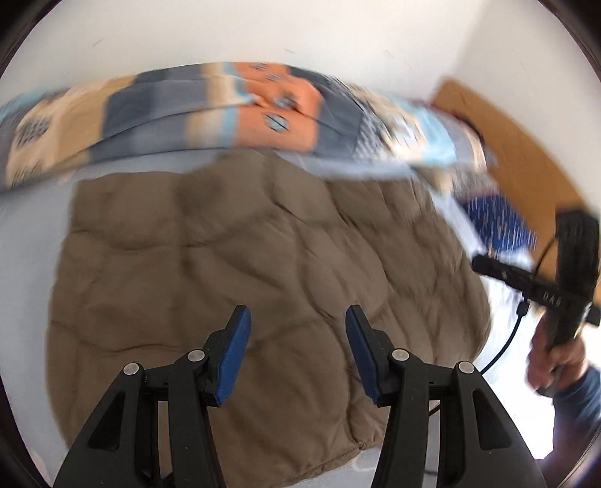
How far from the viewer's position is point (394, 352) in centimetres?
6.9

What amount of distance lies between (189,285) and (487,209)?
0.82m

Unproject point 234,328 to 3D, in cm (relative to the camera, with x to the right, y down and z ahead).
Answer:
(-2.8, 3.4, 9.4)

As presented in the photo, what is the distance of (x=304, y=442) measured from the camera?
0.11 metres

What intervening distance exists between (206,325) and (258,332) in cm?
3.8

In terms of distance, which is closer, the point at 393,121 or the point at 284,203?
the point at 284,203

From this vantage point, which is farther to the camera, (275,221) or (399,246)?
(399,246)

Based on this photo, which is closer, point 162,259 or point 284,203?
point 162,259

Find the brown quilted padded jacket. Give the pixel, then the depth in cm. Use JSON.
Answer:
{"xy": [240, 255], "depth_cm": 18.7}

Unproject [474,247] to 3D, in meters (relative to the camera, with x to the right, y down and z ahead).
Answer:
(0.475, -0.009, 0.498)

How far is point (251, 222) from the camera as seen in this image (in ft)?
0.67

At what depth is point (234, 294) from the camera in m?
0.17

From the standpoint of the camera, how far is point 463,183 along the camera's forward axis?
64.2 cm

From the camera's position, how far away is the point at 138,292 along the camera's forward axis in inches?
5.61

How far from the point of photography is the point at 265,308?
6.51 inches

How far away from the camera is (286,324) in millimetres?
160

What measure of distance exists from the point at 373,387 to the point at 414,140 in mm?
605

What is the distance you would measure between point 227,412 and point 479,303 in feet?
0.95
